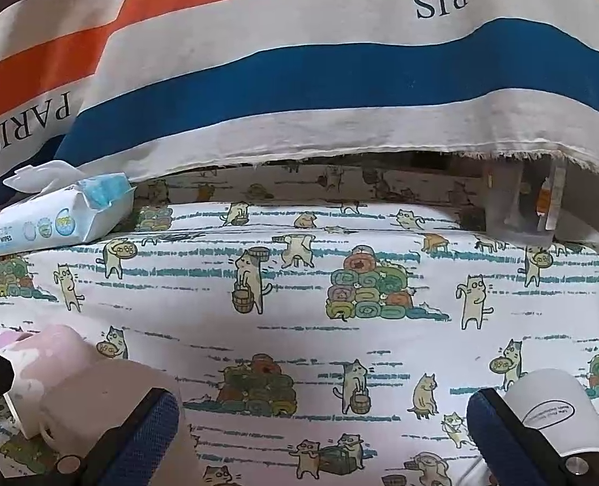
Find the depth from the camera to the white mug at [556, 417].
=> 137mm
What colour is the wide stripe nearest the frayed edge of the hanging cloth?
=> That stripe is blue.
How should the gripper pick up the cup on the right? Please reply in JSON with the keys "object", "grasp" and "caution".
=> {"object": "cup on the right", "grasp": "close the jaws gently around its sides", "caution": "use light force and avoid snagging the cloth underneath"}
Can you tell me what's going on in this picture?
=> A gripper's view shows a surface covered in cat-patterned cloth, with cups on either side, a pack of wipes, a clear container and a striped cloth hanging at the top.
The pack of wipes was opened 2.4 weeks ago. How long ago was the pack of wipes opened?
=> It was opened 2.4 weeks ago.
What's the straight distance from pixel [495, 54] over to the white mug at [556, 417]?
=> 268mm
